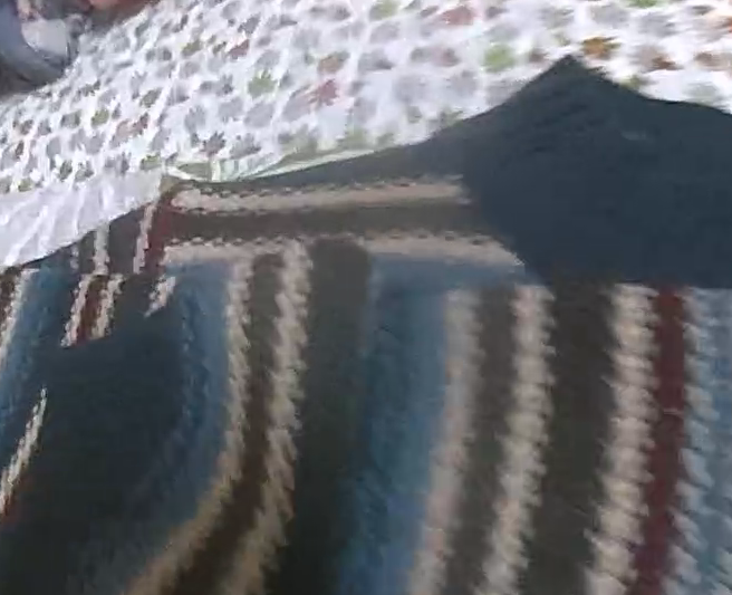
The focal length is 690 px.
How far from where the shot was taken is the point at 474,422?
158 mm

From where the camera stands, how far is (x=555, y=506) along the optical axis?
5.64 inches

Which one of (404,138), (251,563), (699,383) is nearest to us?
(699,383)

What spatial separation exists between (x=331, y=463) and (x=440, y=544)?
0.116ft

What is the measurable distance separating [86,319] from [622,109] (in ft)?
0.636

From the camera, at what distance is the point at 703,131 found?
0.176 metres

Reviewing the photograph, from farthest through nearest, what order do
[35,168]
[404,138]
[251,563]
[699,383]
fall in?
[35,168]
[404,138]
[251,563]
[699,383]

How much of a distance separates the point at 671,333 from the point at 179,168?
0.667 ft

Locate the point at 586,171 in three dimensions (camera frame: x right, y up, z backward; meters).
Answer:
(0.061, 0.037, -0.181)

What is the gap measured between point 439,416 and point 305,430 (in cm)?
3.6

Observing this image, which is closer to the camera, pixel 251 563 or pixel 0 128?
pixel 251 563

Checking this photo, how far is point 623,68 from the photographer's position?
20.3 centimetres

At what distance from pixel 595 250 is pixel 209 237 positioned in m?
0.127

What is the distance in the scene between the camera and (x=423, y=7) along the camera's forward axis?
0.253m

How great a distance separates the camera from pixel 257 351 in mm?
191

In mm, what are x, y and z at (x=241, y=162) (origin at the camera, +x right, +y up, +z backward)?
(-46, 53, -258)

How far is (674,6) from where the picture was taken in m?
0.207

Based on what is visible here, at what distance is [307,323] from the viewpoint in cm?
19.0

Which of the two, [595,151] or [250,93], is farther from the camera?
[250,93]

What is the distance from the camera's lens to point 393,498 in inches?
6.28

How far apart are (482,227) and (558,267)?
2.5cm

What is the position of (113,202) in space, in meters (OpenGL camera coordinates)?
(-0.108, 0.046, -0.285)

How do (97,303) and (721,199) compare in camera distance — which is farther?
(97,303)
